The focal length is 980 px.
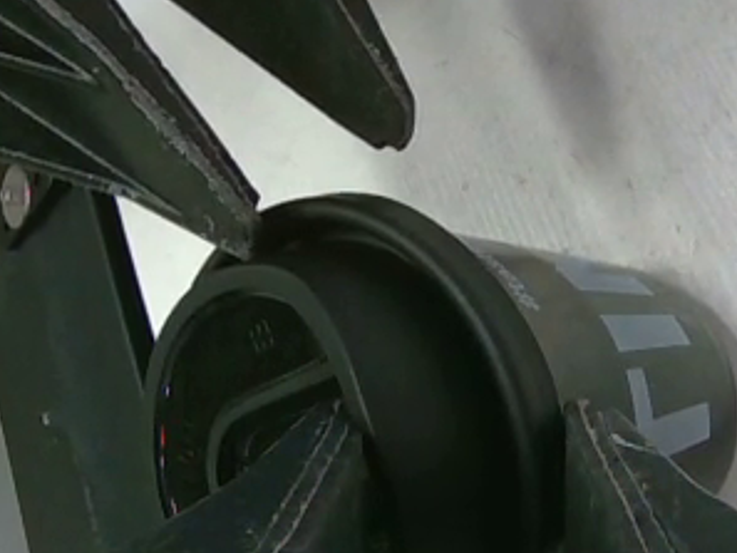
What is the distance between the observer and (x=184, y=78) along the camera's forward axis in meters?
0.38

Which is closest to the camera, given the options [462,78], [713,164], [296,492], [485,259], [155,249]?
[296,492]

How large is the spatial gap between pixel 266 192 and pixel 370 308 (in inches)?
8.04

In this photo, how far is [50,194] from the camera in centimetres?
45.9

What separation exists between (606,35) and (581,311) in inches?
3.83

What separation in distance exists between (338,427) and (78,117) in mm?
76

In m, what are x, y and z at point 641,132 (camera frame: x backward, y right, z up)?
(-0.229, 0.066, 0.035)

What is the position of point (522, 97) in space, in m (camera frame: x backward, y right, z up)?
(-0.258, 0.041, 0.048)

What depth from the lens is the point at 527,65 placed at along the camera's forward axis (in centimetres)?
25.6

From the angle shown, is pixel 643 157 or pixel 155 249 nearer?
pixel 643 157

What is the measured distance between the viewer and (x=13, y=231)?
0.49 m

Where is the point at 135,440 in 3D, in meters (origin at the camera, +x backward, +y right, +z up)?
(-0.408, -0.093, -0.066)

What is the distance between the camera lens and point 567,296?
16.9 centimetres

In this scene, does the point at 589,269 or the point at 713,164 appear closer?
the point at 589,269

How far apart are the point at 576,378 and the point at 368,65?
0.07 m

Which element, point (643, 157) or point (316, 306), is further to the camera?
point (643, 157)

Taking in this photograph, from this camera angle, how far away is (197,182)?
0.520 feet

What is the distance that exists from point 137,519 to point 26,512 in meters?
0.11

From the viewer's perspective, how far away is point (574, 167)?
0.804 feet

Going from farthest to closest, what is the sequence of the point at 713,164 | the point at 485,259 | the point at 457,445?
the point at 713,164 > the point at 485,259 > the point at 457,445

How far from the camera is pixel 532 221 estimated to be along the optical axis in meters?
0.26

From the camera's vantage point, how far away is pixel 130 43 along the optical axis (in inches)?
5.98

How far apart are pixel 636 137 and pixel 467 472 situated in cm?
12.3
